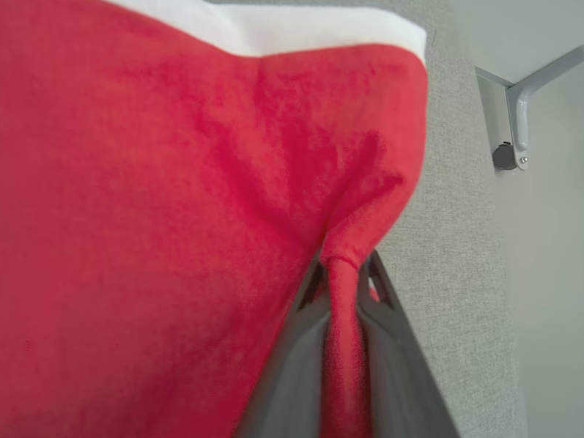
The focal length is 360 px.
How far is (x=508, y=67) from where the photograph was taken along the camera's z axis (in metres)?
0.724

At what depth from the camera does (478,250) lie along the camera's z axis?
23.5 cm

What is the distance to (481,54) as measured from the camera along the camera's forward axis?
72.0cm

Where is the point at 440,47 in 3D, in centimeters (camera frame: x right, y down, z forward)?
(11.3, -13.1, 26.6)

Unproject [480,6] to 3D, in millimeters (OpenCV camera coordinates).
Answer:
(336, -382, 613)

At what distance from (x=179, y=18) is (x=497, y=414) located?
0.286 m

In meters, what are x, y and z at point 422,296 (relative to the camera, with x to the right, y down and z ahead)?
(0.076, 0.045, 0.204)

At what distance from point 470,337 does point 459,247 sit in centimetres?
5.7

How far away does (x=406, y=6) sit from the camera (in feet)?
0.857

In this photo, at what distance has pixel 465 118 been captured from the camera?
0.855ft

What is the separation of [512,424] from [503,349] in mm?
50

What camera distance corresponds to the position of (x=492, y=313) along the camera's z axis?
0.756 feet

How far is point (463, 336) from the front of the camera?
0.701 feet

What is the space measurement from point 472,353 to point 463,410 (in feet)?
0.112

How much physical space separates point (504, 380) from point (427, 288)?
9.2cm

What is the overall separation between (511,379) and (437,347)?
0.252ft

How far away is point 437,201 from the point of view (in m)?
0.226

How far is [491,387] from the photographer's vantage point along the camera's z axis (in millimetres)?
217
